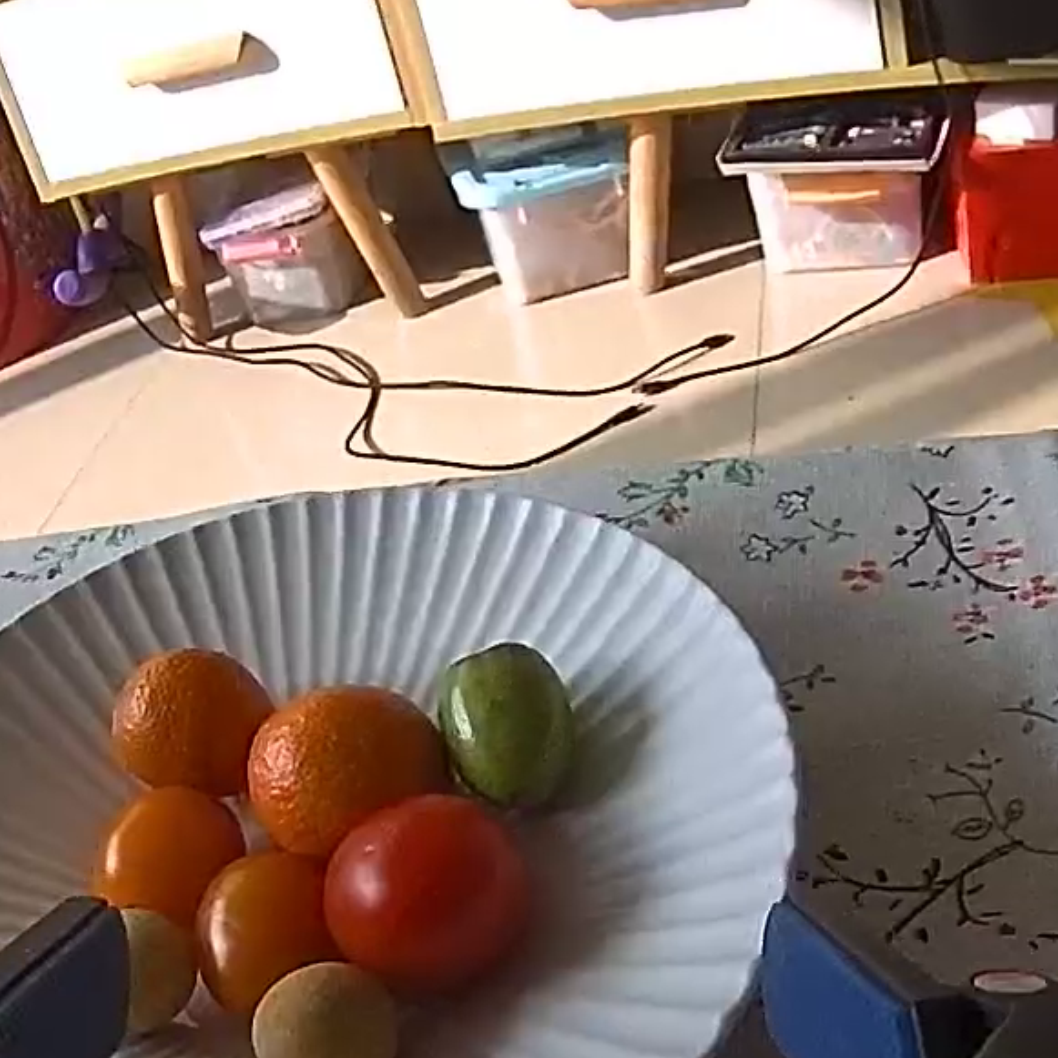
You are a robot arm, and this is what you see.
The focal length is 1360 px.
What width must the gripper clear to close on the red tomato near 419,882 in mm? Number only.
36
